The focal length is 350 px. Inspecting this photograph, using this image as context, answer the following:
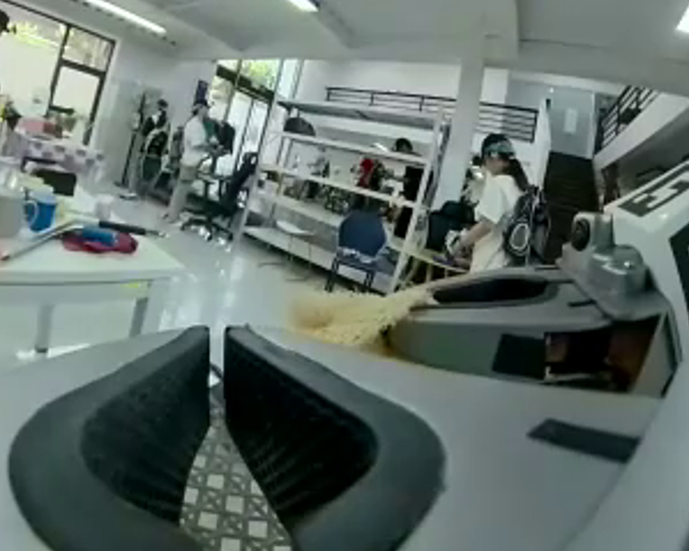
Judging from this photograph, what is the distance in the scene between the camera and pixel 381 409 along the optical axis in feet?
0.253

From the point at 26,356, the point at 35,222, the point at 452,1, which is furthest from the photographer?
the point at 452,1

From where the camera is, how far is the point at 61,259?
0.522 metres

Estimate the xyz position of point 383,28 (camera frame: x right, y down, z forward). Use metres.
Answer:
(0.635, -2.686, 3.423)

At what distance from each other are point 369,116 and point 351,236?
1.442 metres

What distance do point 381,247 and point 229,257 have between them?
148.5 cm

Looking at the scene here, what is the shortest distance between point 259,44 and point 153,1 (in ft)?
5.065

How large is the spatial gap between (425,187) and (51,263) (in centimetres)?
315.9

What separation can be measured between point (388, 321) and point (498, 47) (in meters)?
4.095

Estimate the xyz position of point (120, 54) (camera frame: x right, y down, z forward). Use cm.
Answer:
(-286.5, -287.9, 329.6)

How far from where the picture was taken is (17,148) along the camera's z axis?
62.12 inches

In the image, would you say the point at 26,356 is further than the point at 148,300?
Yes

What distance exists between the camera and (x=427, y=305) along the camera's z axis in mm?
200

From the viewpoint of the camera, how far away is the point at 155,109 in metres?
3.764

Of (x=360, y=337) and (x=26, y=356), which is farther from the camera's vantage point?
(x=26, y=356)

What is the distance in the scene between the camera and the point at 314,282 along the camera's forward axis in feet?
11.768

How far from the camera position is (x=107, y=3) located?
2.578 metres

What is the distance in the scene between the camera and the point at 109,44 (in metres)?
3.263

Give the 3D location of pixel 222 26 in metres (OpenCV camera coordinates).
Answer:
(-1.464, -3.322, 3.670)

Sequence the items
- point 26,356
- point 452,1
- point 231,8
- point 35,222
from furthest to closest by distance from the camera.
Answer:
point 231,8 > point 452,1 > point 26,356 > point 35,222

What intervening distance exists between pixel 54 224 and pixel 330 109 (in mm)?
3522

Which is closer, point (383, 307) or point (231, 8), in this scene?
point (383, 307)

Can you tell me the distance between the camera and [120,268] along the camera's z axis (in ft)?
2.015
